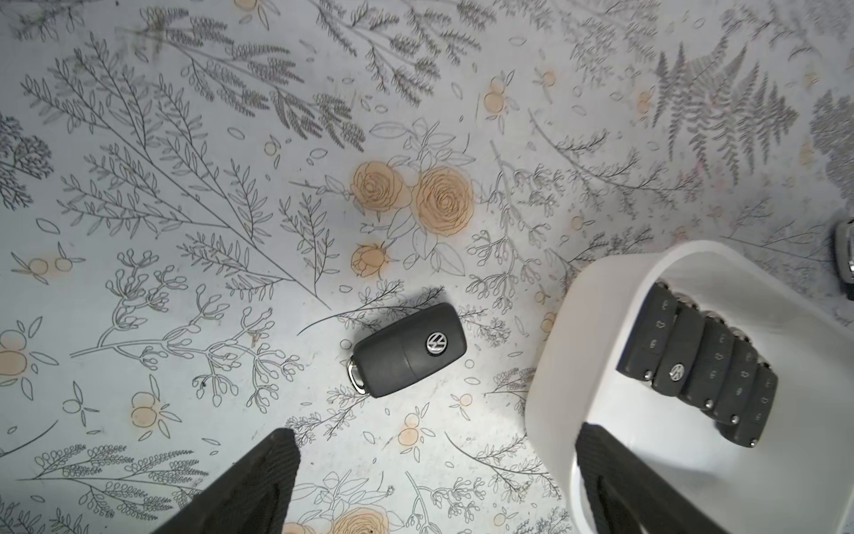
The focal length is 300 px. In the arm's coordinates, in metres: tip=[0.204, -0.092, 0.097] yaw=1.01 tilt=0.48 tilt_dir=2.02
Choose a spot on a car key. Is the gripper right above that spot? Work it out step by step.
Car key: at (419, 343)
Going straight down, the gripper lands at: (396, 356)
Error right in the picture ≈ 0.013 m
Error up in the picture ≈ 0.006 m
Picture right, in the arm's axes = (cos(yaw), sin(yaw)) = (cos(1.01), sin(1.01)) = (0.532, 0.847)
Picture up, in the arm's axes = (-sin(yaw), cos(yaw)) = (-0.847, 0.532)
Move = error right × picture right + error up × picture up = 0.013 × (0.532, 0.847) + 0.006 × (-0.847, 0.532) = (0.002, 0.014) m
Goal = tip + move = (0.204, -0.092) + (0.002, 0.014) = (0.206, -0.078) m
Distance to move = √(0.002² + 0.014²) = 0.014 m
Lined up (within 0.02 m)? 0.014 < 0.02, so yes
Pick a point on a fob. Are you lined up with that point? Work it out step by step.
Fob: at (686, 334)
Going straight down, the gripper lands at: (396, 356)
Error right in the picture ≈ 0.209 m
Error up in the picture ≈ -0.004 m
Picture right, in the arm's axes = (cos(yaw), sin(yaw)) = (cos(1.01), sin(1.01)) = (0.532, 0.847)
Picture up, in the arm's axes = (-sin(yaw), cos(yaw)) = (-0.847, 0.532)
Move = error right × picture right + error up × picture up = 0.209 × (0.532, 0.847) + (-0.004) × (-0.847, 0.532) = (0.115, 0.175) m
Goal = tip + move = (0.204, -0.092) + (0.115, 0.175) = (0.319, 0.083) m
Distance to move = √(0.115² + 0.175²) = 0.209 m
Lined up (within 0.02 m)? 0.209 ≥ 0.02, so no
